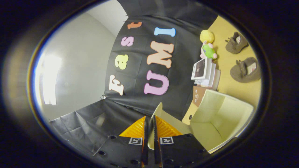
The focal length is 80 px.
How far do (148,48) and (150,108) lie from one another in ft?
3.285

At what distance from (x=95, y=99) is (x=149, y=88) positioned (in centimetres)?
112.3

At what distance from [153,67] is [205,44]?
2.325ft

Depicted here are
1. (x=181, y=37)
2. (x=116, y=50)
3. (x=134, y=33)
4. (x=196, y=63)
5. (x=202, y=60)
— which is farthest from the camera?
(x=116, y=50)

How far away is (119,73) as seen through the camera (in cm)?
112.6

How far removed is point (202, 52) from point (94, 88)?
1708 millimetres

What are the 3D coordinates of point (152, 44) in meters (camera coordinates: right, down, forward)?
(0.017, -0.662, 0.895)

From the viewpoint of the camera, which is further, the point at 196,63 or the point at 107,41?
the point at 107,41

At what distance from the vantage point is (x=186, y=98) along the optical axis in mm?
952

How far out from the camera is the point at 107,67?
1178 mm

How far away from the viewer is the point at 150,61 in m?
0.960

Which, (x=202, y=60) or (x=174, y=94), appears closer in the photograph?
(x=202, y=60)

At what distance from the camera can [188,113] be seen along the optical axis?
76.2 cm

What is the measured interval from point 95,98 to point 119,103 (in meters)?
0.551

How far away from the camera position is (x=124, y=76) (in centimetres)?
111.3

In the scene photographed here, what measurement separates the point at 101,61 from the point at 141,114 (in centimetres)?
130.0

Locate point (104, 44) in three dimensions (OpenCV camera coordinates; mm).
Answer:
(-908, -932, 1036)

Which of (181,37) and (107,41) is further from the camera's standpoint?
(107,41)

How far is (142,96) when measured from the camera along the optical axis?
1112 mm

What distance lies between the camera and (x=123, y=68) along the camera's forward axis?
109.0 centimetres

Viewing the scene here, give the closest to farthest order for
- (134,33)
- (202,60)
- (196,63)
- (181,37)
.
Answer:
(202,60), (196,63), (181,37), (134,33)

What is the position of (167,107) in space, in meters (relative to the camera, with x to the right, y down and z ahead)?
(0.235, 0.332, 1.045)

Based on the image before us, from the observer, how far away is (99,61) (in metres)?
1.106
